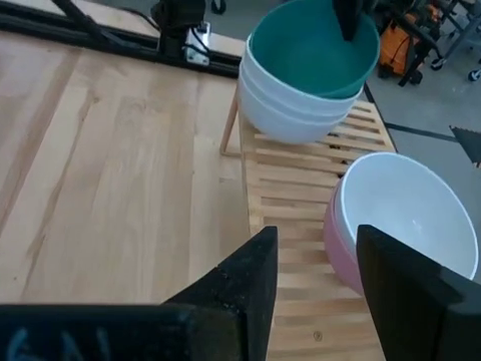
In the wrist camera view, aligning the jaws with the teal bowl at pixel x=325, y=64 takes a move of 4.3 centimeters to the right and 5.1 centimeters up.
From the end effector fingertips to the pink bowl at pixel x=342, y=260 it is 19.4 centimeters.
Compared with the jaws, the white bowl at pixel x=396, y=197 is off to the right.
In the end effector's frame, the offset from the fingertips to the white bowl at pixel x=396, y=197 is 11.2 centimeters to the right, 8.5 centimeters down and 23.4 centimeters forward.
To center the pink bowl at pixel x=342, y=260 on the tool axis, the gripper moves 4.0 centimeters to the right and 11.2 centimeters down.
